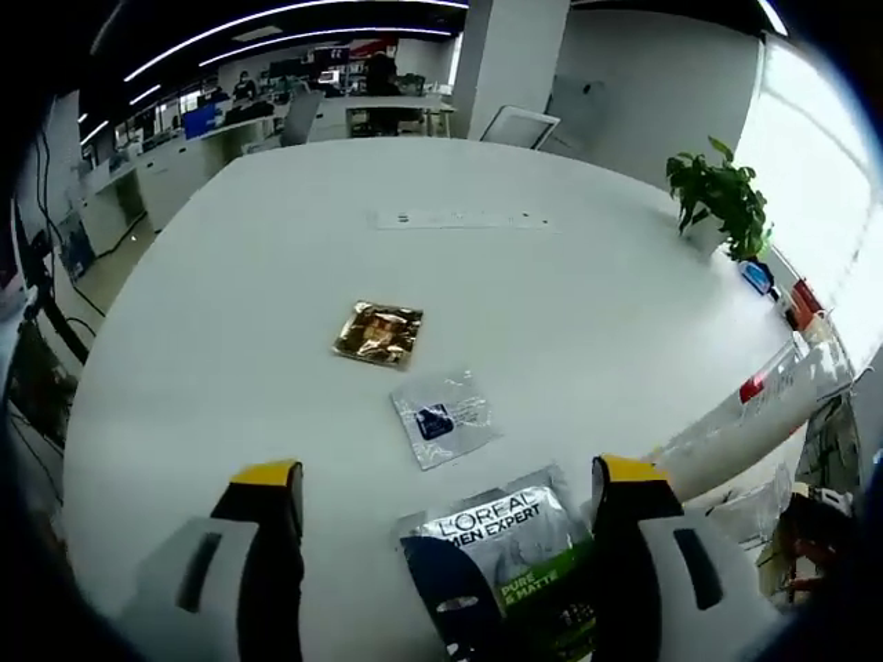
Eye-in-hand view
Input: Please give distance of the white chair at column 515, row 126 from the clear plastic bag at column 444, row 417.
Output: 112.2 centimeters
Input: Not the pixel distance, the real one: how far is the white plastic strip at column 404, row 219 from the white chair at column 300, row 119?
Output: 170.0 centimeters
